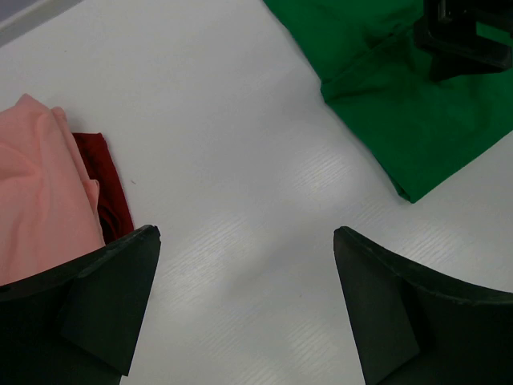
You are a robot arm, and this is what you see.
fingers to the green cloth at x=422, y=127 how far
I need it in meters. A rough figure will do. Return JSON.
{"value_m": 0.31}
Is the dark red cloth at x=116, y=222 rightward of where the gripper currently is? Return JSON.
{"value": false}
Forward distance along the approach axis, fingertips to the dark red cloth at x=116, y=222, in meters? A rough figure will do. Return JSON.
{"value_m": 0.11}
